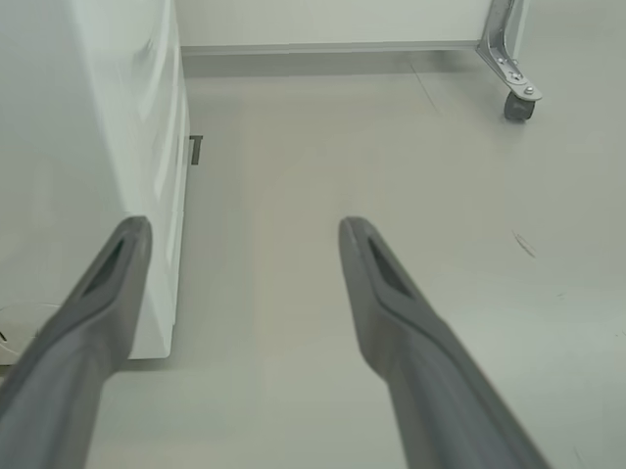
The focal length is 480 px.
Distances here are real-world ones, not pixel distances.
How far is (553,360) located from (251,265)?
35.4cm

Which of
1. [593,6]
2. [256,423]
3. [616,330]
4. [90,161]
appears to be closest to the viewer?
[90,161]

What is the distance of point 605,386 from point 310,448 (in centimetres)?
31.5

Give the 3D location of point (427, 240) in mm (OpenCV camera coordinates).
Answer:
(149, 7, 684)

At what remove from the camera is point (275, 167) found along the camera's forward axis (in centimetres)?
77.8

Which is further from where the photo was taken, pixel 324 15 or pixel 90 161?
pixel 324 15

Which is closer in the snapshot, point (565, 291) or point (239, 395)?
point (239, 395)

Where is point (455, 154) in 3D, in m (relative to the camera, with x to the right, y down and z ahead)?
(0.224, -0.132, 0.828)

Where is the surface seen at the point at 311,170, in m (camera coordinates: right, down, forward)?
(-0.007, -0.103, 0.780)

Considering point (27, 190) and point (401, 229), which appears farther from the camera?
point (401, 229)

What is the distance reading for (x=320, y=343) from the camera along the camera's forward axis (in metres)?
0.553

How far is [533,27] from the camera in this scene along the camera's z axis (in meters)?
1.224

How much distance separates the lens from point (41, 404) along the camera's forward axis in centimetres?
6.3

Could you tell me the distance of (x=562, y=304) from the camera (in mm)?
621

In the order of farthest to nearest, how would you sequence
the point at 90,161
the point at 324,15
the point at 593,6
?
the point at 593,6 → the point at 324,15 → the point at 90,161

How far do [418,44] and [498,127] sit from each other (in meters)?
0.218

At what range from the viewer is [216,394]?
1.628 ft

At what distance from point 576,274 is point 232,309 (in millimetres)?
428

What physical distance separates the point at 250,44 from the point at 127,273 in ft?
2.884

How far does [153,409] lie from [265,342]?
0.143 m

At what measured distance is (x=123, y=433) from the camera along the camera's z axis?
455 mm

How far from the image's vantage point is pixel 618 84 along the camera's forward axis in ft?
3.360

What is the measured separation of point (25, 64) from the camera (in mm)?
243
